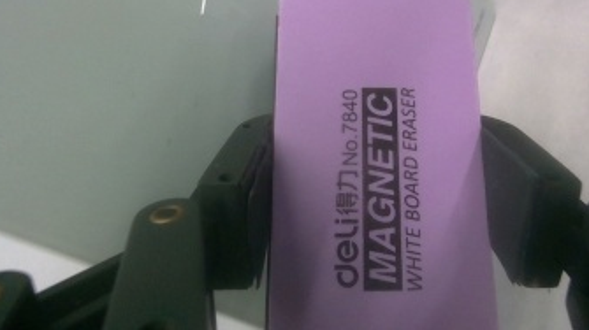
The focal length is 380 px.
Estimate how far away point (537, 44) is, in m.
0.22
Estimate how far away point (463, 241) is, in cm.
7.8
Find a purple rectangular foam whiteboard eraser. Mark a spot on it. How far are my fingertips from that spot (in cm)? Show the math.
Where the fingertips would meet: at (370, 141), depth ≈ 11.2 cm
Purple rectangular foam whiteboard eraser: at (380, 264), depth ≈ 7.5 cm
Ahead = object depth − fingertip depth = 7.5 − 11.2 = -3.7 cm
Right of the fingertips ≈ -0.2 cm
Down from the fingertips ≈ 2.2 cm
Distance = √(ahead² + right² + down²) = √((-3.7)² + (-0.2)² + 2.2²) = 4.3 cm
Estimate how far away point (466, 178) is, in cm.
8.1
